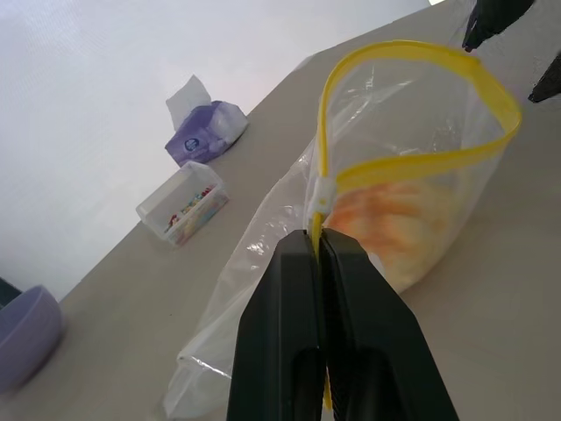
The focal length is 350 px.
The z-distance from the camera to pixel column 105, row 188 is 73cm.
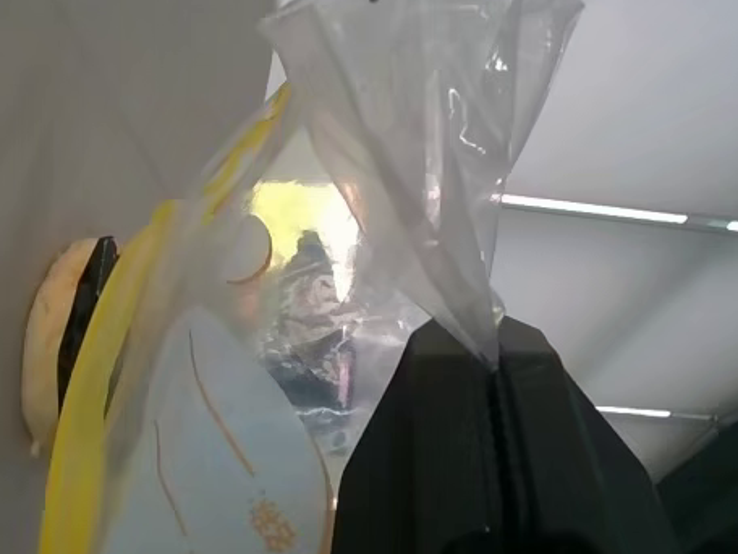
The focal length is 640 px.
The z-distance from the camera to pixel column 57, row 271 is 26cm.
